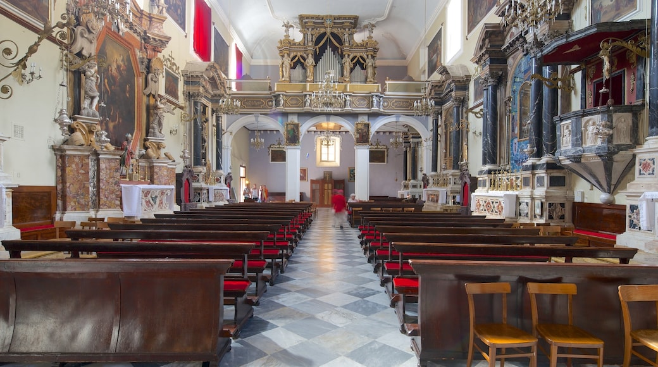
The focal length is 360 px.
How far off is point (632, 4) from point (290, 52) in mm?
15203

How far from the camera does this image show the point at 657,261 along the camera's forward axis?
431cm

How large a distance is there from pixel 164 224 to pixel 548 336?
15.8ft

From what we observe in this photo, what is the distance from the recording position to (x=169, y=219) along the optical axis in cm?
595

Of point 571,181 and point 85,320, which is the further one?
point 571,181

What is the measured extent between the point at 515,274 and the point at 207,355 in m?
2.25

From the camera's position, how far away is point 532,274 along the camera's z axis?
2596mm

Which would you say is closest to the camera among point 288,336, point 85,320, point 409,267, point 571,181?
point 85,320

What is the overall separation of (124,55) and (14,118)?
4266 millimetres

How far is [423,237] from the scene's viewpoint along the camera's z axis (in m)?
4.27

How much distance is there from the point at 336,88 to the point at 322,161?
8.87 meters

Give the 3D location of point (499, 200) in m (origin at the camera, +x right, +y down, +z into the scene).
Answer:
(4.06, 0.40, 8.58)

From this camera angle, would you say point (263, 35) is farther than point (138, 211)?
Yes

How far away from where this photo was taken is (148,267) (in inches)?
98.4

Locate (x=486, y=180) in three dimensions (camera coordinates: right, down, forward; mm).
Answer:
(4336, -96, 9945)

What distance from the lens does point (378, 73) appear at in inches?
899

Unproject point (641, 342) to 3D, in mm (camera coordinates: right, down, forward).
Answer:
(1989, 1008, 2293)

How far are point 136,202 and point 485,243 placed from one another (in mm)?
7186

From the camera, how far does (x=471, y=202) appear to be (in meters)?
11.2

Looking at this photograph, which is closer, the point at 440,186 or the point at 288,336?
the point at 288,336

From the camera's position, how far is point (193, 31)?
13.9 metres

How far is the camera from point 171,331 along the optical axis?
254 cm

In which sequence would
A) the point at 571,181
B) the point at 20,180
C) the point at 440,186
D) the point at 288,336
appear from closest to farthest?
1. the point at 288,336
2. the point at 20,180
3. the point at 571,181
4. the point at 440,186
